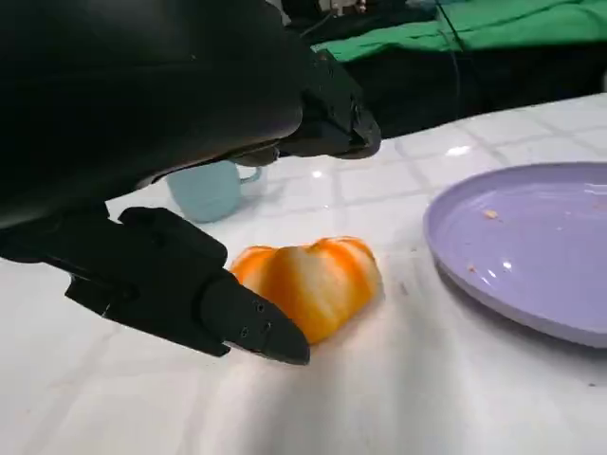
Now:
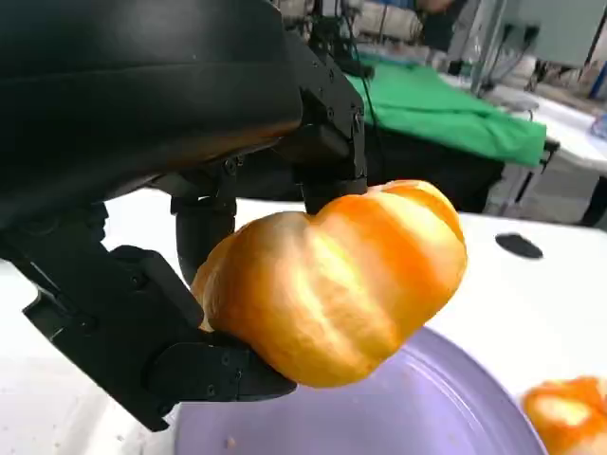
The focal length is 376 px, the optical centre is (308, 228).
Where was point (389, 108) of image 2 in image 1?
[473, 30]
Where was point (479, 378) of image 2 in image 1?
out of view
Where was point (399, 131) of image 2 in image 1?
[490, 47]
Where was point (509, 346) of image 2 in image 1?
out of view
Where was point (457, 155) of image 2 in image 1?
[558, 52]
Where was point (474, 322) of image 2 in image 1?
out of view
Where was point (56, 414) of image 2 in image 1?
hidden
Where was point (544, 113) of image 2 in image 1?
out of view
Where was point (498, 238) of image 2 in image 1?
out of view
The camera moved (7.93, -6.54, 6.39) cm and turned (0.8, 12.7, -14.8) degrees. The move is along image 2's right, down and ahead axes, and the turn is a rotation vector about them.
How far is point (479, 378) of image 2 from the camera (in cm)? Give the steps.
In image 1: out of view, so can't triangulate
Depth by eye ≈ 24.3 cm
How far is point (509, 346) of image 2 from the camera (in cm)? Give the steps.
In image 1: out of view, so can't triangulate
Depth by eye ≈ 31.2 cm
